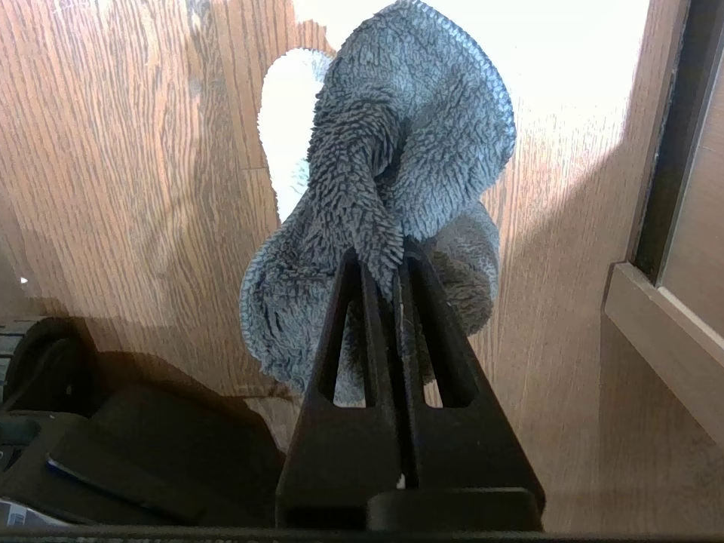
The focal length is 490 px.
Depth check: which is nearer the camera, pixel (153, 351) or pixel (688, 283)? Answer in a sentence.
For pixel (153, 351) versus pixel (688, 283), closer to the camera is pixel (688, 283).
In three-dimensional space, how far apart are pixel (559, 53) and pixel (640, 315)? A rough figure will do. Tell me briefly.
Pixel (559, 53) and pixel (640, 315) are 10 inches apart.
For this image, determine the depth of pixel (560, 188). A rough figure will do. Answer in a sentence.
In this image, the depth of pixel (560, 188) is roughly 18 inches.
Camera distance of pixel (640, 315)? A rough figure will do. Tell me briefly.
By my estimate, pixel (640, 315) is 18 inches from the camera.
